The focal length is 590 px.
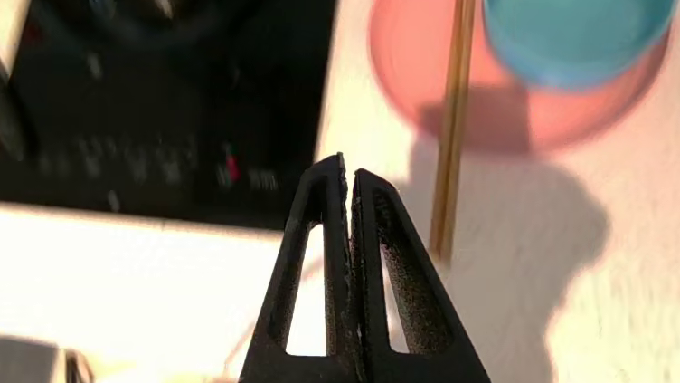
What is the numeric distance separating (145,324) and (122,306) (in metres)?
0.025

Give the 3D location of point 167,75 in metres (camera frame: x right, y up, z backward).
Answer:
(-0.143, 0.096, -0.484)

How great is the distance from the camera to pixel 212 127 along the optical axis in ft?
1.527

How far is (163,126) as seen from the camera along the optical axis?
47.4cm

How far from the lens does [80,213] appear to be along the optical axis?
1.552 ft

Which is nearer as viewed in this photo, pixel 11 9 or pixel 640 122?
pixel 640 122

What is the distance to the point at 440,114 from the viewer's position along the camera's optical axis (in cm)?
43.4

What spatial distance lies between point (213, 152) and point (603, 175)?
0.908 feet

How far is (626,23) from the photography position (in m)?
0.406

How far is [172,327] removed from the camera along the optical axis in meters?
0.441

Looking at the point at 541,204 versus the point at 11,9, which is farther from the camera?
the point at 11,9

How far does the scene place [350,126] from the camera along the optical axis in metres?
0.448

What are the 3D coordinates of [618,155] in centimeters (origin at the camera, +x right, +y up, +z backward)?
(18.2, 2.3, -40.6)

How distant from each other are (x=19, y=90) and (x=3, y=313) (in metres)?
0.197

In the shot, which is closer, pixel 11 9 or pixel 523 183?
pixel 523 183

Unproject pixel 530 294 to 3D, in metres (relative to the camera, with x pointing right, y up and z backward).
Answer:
(0.123, -0.067, -0.396)

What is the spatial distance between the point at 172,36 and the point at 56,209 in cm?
17.4

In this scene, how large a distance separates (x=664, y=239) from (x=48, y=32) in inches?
20.23

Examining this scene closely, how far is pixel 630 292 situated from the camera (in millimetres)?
385

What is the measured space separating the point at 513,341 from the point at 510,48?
191 millimetres

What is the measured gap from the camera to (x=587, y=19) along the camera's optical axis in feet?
1.367
